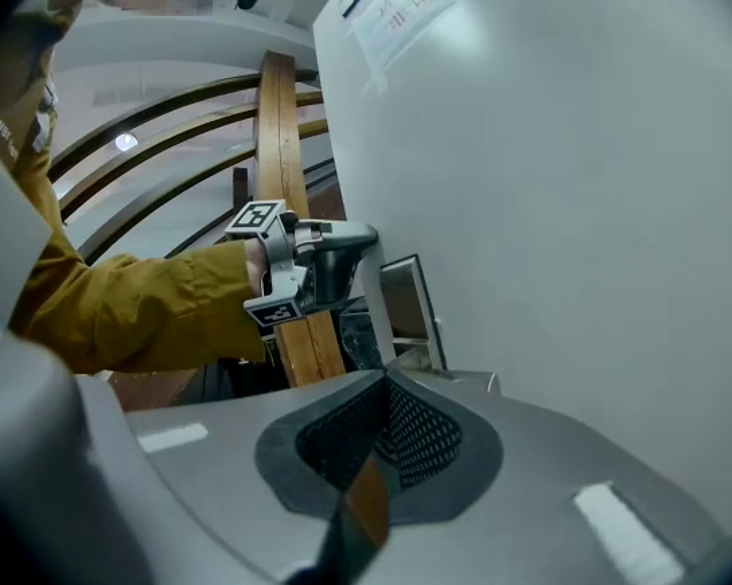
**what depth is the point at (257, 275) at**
It's 21.7 centimetres away.

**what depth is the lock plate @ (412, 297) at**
It's 23.4 centimetres away.

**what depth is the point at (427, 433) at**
It's 7.4 centimetres away.

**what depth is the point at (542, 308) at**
It's 12.7 centimetres away.

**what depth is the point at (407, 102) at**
It's 18.5 centimetres away.

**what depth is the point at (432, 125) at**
It's 16.9 centimetres away.

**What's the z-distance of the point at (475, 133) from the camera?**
It's roughly 13.7 centimetres from the lens.

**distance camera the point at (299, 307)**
Depth: 22.4 centimetres.

